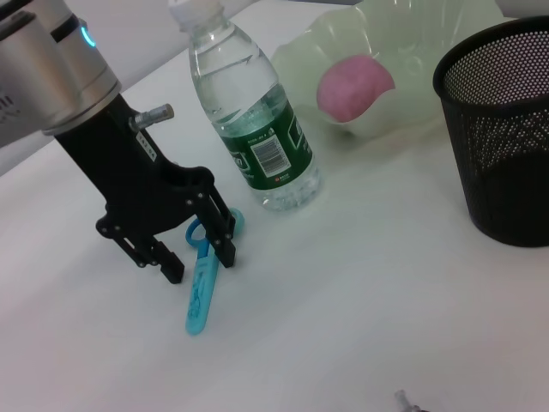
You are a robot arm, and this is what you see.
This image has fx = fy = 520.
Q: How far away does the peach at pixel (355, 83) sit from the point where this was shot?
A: 42.4 centimetres
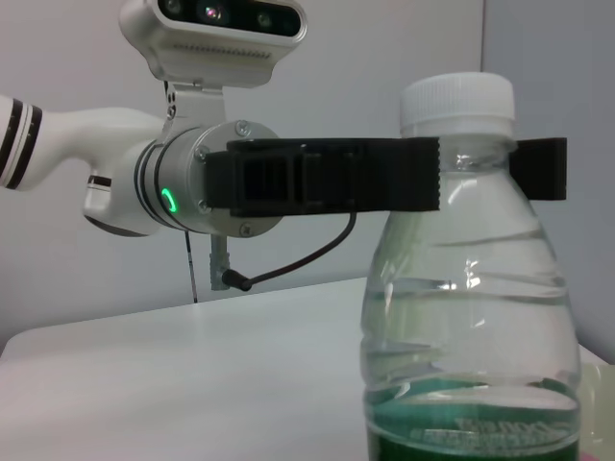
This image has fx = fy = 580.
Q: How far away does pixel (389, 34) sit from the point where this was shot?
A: 71.8 centimetres
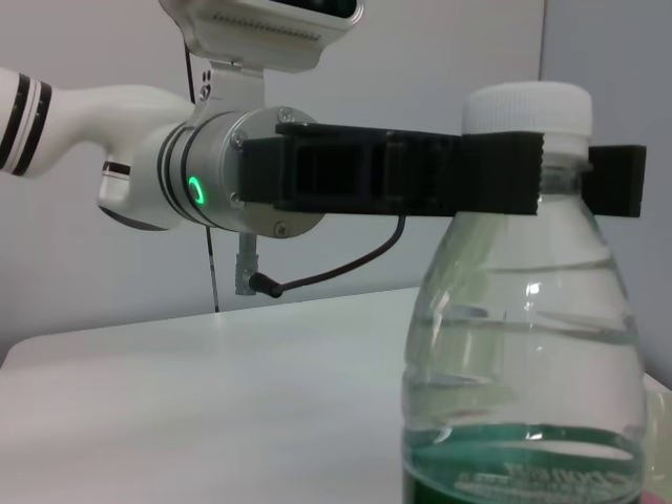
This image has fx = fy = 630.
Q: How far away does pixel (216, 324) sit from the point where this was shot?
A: 71.5 centimetres
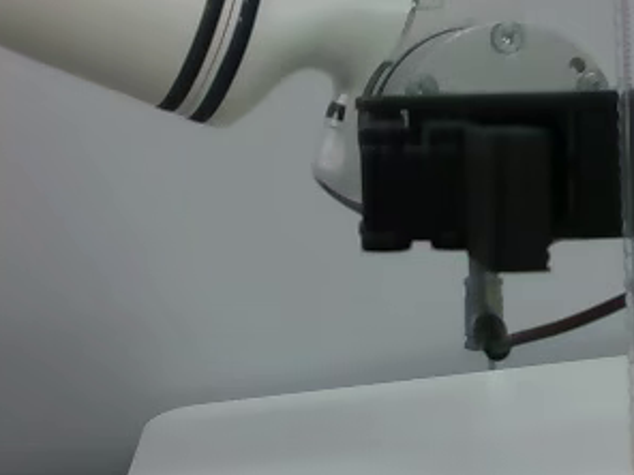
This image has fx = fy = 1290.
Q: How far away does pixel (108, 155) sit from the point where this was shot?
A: 77.9 centimetres
